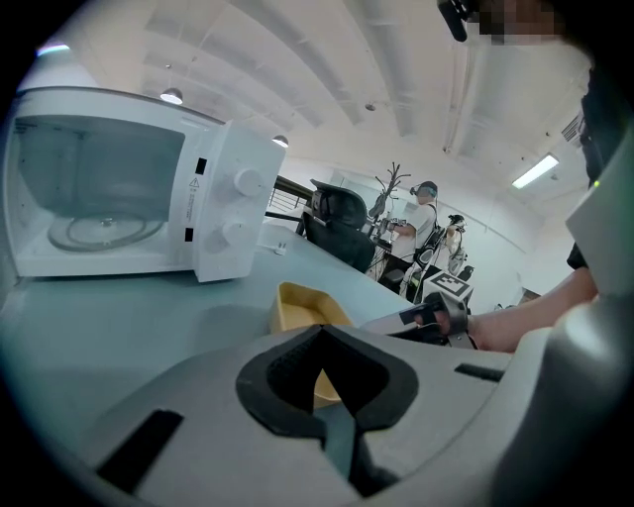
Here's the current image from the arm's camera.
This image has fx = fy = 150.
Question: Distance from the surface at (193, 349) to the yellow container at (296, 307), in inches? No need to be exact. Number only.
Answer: 6

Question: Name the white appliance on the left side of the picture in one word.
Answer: Microwave

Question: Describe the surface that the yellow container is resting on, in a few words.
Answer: A smooth, pale blue-green tabletop

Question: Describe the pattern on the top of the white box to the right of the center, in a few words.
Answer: Black-and-white square marker

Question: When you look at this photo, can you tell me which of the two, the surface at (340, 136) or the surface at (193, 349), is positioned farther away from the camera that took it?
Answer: surface at (340, 136)

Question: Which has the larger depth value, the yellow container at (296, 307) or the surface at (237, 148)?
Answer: yellow container at (296, 307)

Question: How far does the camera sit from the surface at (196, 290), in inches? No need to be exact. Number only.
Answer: 8

